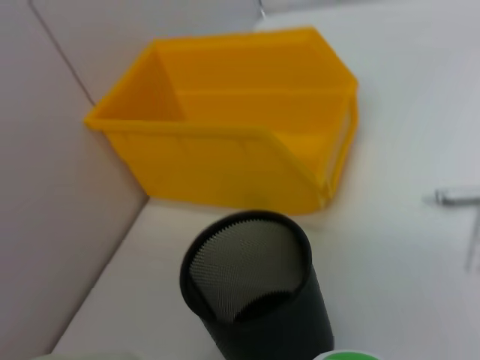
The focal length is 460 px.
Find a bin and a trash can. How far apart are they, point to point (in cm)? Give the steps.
Bin: at (208, 135), depth ≈ 37.3 cm
Trash can: at (249, 283), depth ≈ 34.8 cm
Gap across the image ≈ 12.0 cm
Depth gap = 37.3 - 34.8 = 2.5 cm
Distance = sqrt(gap across the image^2 + depth gap^2) = sqrt(12.0^2 + 2.5^2) = 12.3 cm
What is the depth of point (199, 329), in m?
0.376
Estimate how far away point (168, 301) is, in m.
0.406
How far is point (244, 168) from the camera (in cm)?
39.3
